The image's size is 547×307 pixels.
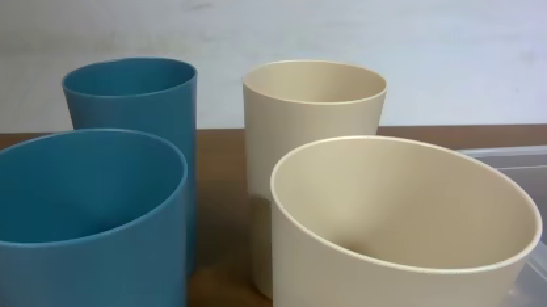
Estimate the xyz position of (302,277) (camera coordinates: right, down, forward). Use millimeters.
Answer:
(9, 41, 139)

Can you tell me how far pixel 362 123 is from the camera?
246mm

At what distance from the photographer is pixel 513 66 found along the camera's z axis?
2.079ft

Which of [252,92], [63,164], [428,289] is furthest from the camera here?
[252,92]

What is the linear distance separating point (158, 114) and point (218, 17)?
347mm

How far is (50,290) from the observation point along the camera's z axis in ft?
0.414

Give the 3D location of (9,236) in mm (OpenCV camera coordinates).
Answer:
(-115, 36, 171)

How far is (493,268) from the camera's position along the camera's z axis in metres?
0.122

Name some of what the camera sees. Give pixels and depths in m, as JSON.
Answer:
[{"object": "blue cup", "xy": [84, 261], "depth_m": 0.125}, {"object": "cream cup", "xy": [398, 273], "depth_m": 0.117}]

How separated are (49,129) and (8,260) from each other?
55.1 centimetres

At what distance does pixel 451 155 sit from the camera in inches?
7.29

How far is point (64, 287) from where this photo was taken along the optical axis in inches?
4.99

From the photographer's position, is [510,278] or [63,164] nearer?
[510,278]

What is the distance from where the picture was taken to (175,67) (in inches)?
12.10

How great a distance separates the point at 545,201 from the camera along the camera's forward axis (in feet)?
1.215

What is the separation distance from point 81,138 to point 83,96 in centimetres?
6.5

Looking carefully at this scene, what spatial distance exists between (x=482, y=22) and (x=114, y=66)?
0.496 metres

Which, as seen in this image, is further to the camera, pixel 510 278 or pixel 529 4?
pixel 529 4
